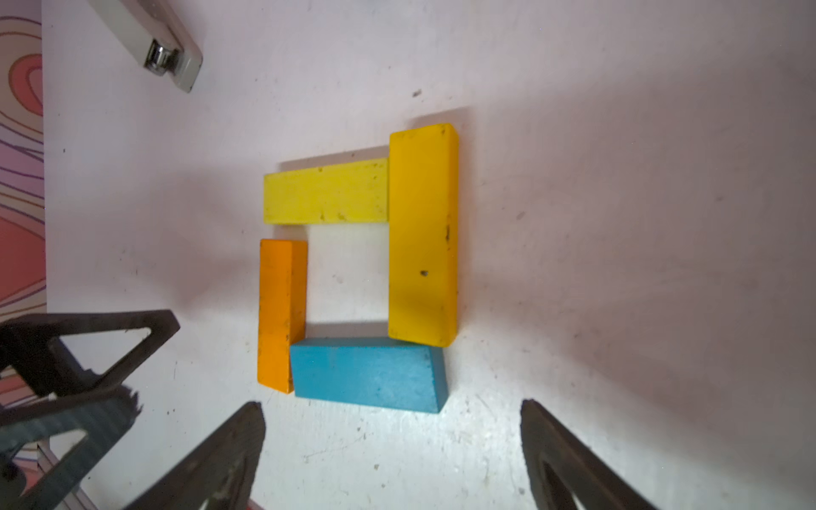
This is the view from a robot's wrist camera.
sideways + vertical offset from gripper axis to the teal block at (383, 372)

left: 8 mm; down: 26 mm

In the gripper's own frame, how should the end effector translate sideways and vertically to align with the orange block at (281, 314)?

left: 73 mm; down: 21 mm

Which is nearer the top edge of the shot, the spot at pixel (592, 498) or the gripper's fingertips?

the gripper's fingertips

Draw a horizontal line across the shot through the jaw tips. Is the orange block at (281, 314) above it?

yes

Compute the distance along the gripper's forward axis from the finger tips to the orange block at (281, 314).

79 mm

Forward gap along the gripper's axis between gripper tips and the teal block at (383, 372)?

41 mm

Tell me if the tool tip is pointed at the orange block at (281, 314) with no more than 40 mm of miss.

no

